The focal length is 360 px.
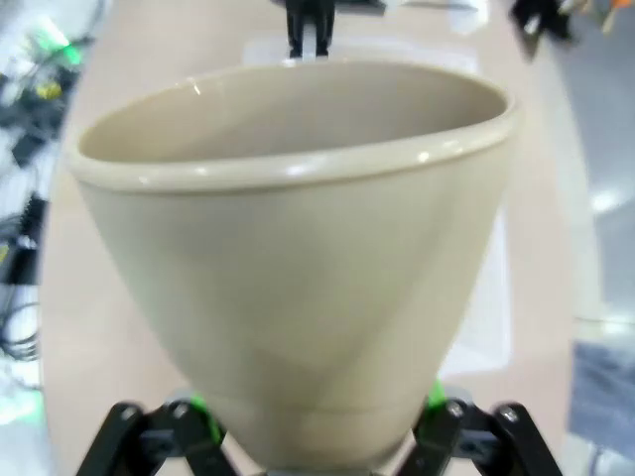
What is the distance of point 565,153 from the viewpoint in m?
1.344

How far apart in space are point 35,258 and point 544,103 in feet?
6.324

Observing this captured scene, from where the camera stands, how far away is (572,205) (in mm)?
1301

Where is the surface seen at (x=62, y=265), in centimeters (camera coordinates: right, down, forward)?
(-26.9, 1.5, 31.1)

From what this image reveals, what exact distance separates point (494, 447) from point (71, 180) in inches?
16.69

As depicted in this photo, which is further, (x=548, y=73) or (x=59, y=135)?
(x=548, y=73)

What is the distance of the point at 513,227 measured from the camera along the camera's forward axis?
0.349 meters

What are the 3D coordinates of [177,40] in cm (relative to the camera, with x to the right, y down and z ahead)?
(-17.3, -25.9, 36.4)

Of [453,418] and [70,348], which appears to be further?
[70,348]

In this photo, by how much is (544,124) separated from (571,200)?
1242 mm

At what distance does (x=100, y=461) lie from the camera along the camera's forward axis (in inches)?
2.62

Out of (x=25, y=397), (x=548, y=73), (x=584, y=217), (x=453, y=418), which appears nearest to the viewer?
(x=453, y=418)

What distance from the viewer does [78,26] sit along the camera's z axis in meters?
0.476

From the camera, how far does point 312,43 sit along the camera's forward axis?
0.717 ft

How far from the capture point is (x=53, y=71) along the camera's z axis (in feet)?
1.533

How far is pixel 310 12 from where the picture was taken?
203mm

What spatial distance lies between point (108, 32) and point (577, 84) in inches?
82.75

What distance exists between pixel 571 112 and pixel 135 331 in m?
1.964

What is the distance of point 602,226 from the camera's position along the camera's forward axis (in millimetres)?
1305

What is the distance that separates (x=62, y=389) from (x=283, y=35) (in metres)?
0.469

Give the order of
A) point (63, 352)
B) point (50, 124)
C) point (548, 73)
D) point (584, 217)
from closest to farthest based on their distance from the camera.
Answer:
point (63, 352) → point (50, 124) → point (584, 217) → point (548, 73)

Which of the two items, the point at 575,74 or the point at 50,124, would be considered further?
the point at 575,74

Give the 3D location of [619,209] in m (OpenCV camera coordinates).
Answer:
(1.497, -0.207, 1.334)
